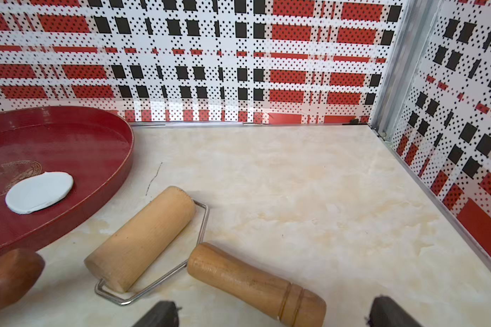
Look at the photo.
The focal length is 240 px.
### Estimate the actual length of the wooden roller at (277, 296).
Probably 11.5 cm.

